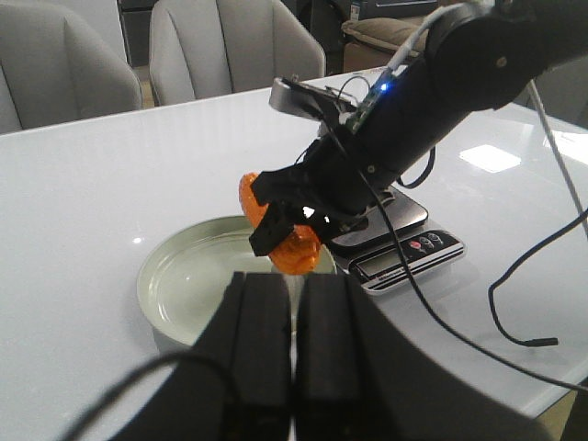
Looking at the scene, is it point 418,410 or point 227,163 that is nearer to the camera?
point 418,410

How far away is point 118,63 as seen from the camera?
1030 millimetres

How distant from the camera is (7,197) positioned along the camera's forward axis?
2.066ft

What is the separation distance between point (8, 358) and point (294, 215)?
285 millimetres

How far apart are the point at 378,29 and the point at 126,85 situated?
1203 mm

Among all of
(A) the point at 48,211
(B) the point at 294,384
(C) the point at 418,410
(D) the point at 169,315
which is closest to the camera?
(C) the point at 418,410

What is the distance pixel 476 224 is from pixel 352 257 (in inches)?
7.97

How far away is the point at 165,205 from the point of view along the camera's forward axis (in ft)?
2.023

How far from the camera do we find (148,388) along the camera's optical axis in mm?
380

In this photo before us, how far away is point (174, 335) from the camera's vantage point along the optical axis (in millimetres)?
397

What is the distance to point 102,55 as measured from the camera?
1.023 metres

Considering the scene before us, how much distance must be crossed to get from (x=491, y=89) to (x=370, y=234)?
241 mm

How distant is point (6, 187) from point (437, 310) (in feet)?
1.980

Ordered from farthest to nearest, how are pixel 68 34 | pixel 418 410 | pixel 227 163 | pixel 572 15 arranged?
pixel 68 34, pixel 227 163, pixel 572 15, pixel 418 410

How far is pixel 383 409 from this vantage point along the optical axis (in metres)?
0.067

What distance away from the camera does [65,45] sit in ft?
3.352

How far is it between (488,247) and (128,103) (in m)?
0.847

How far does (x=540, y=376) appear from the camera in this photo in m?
0.390

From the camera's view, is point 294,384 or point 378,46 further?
point 378,46

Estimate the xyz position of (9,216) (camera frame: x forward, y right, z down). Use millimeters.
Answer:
(591, -371, 21)

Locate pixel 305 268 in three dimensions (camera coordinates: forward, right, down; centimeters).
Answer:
(38.8, 0.9, 5.9)

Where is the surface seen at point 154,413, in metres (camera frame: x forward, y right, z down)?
(0.065, -0.020, 0.031)

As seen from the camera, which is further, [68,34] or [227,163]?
[68,34]
